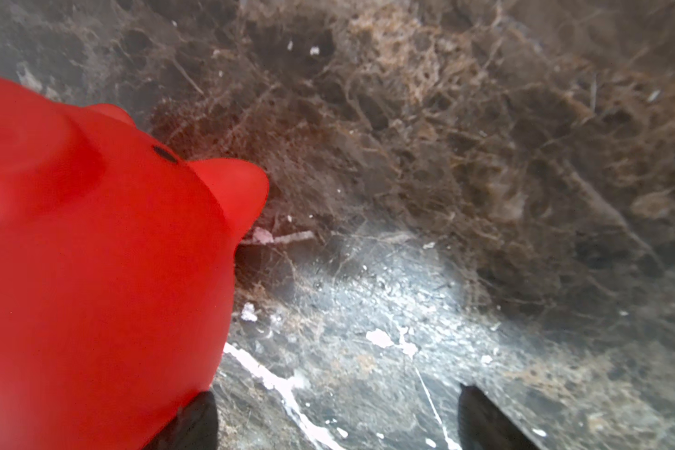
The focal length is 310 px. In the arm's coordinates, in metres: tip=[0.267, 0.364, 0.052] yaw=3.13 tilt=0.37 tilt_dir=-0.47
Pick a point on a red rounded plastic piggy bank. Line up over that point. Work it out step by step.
Red rounded plastic piggy bank: pixel (123, 290)
Spot straight below the gripper: (369, 330)
Gap right in the image ≈ -0.041 m
Gap up in the image ≈ 0.043 m
Image right, in the arm's axes = (cos(yaw), sin(yaw)) = (cos(3.13), sin(3.13)) = (-1.000, 0.012)
Image up, in the arm's axes = (-sin(yaw), cos(yaw)) = (-0.012, -1.000)
Move = gap right × image right + gap up × image up = -0.041 × (-1.000, 0.012) + 0.043 × (-0.012, -1.000) = (0.040, -0.043) m
New position = tip + move = (0.267, 0.364) + (0.040, -0.043) = (0.307, 0.321) m
Distance to move = √(0.040² + (-0.043)²) = 0.059 m
Lined up to begin with (within 0.02 m)? 0.059 ≥ 0.02, so no
